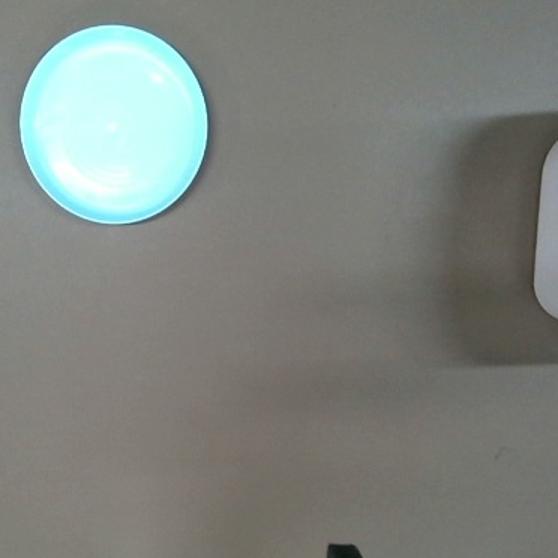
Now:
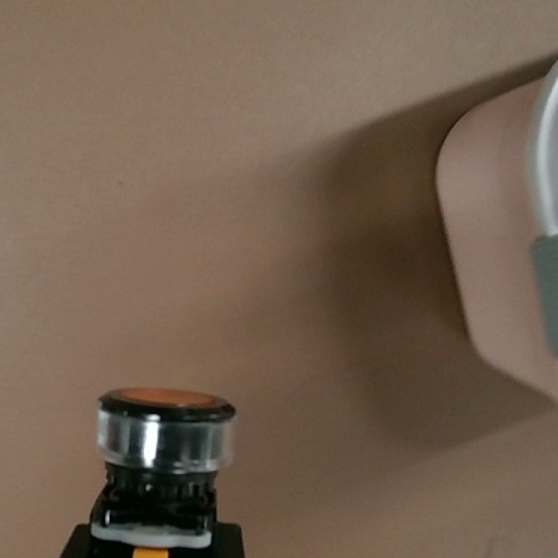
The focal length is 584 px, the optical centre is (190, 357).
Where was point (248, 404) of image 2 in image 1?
[361, 289]
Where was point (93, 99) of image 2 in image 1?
[336, 47]
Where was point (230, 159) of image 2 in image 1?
[409, 112]
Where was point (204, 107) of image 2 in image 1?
[404, 73]
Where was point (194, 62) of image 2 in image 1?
[408, 42]
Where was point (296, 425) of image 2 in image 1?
[392, 309]
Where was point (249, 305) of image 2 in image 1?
[389, 214]
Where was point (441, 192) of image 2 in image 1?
[544, 175]
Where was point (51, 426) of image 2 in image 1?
[232, 253]
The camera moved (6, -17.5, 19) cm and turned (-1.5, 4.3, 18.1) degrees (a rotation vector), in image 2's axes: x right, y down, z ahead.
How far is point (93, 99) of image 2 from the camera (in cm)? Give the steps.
Match in image 1: (336, 47)
Lens distortion: small
With the camera's turn undone = (336, 47) rotated by (1.5, -4.3, -18.1) degrees = (187, 7)
Shift in x = 187 - 93 = 94 px
Pixels from centre = 187 - 190 = -3 px
Depth = (focal length * move right - pixels from centre * move ahead) / shift = (584 * 6 - (-3) * 19) / 94 = (3504 - (-57)) / 94 = 3561 / 94 = 37.9 cm
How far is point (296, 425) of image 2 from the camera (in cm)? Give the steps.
Match in image 1: (392, 309)
Lens distortion: small
With the camera's turn undone = (392, 309) rotated by (1.5, -4.3, -18.1) degrees = (319, 242)
Shift in y = 242 - 425 = -183 px
Pixels from centre = 242 - 357 = -115 px
Depth = (focal length * move down - pixels from centre * move ahead) / shift = (584 * (-17.5) - (-115) * 19) / (-183) = (-10220 - (-2185)) / (-183) = -8035 / (-183) = 43.9 cm
